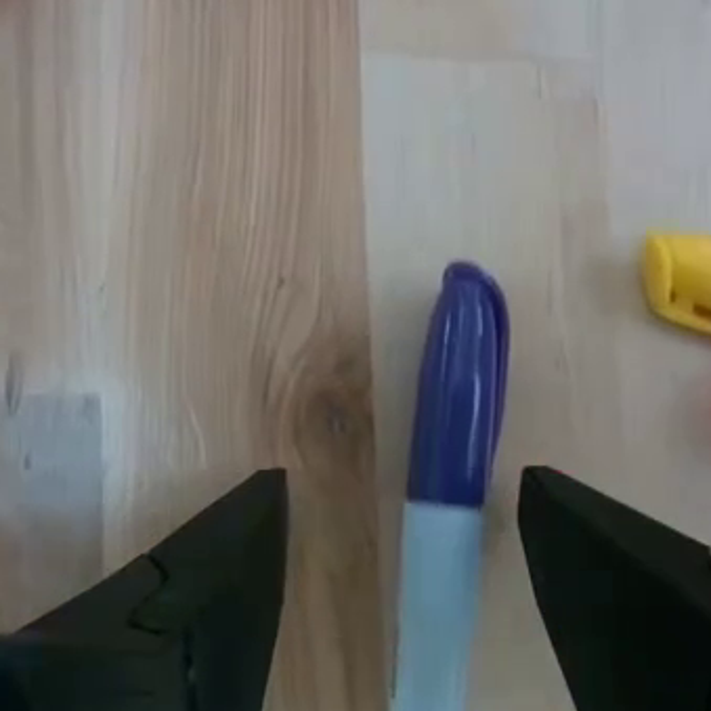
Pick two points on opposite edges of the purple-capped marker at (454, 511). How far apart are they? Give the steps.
Physical span ≈ 1.1 cm
Opposite edges: (406, 505), (481, 515)
Span in the image = √((481 − 406)² + (515 − 505)²) = 76 px
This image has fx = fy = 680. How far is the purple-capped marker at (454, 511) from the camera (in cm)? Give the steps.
Depth = focal length × physical span ÷ span in the image = 680 × 1.1 ÷ 76 = 9.8 cm
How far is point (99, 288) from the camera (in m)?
0.108
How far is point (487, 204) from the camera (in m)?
0.118
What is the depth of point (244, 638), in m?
0.077
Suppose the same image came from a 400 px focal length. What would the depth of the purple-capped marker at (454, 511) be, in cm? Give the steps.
Depth = focal length × physical span ÷ span in the image = 400 × 1.1 ÷ 76 = 5.8 cm
